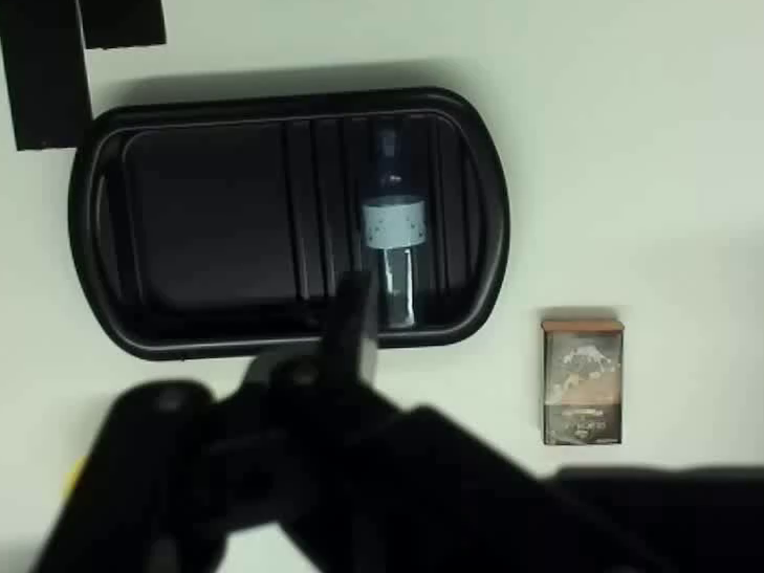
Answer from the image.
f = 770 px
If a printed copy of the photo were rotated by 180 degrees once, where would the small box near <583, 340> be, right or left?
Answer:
Left.
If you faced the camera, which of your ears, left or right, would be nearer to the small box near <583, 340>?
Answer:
Left.
